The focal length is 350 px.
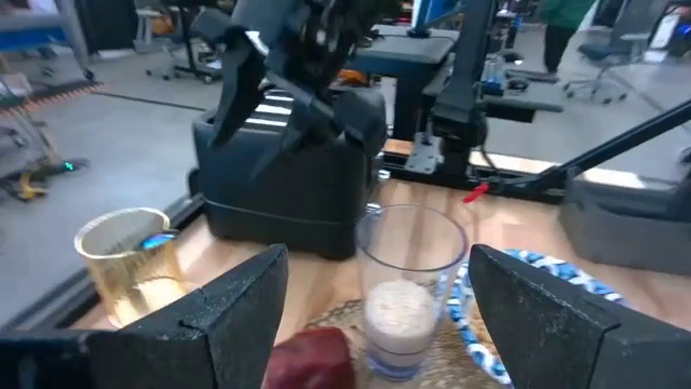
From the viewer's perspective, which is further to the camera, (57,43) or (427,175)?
(57,43)

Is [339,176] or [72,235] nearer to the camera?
[339,176]

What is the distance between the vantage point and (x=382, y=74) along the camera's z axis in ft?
3.157

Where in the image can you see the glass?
(408, 275)

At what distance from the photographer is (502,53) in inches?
49.78

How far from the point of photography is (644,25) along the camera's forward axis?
13.698 ft

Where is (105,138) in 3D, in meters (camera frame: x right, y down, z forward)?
(-1.922, -0.467, 2.740)

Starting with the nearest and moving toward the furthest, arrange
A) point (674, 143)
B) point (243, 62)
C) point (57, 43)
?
point (243, 62), point (674, 143), point (57, 43)

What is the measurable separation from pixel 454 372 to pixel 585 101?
4.609 meters

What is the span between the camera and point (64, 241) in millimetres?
1715

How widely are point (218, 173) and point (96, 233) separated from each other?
0.459 ft

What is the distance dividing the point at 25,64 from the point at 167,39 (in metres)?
1.471

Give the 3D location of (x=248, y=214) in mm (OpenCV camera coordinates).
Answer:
(-127, 21, 446)

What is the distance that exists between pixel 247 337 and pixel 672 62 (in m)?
6.391

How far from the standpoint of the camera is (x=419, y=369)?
319mm

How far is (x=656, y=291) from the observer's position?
16.96 inches

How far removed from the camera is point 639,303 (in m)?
0.414

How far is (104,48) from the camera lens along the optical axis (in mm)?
4407
